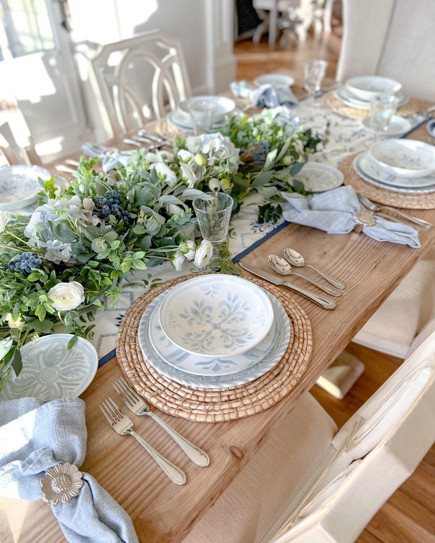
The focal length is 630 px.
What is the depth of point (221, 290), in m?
1.33
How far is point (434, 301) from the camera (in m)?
1.85
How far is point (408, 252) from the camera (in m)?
1.52
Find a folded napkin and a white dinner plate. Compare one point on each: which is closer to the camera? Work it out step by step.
Folded napkin: at (342, 216), depth ~ 159.9 cm
White dinner plate: at (219, 379), depth ~ 116.9 cm
Compare the depths: 116.9 < 159.9
Closer to the camera: white dinner plate
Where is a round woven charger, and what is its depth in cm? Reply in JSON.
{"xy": [214, 397], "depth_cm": 115.2}
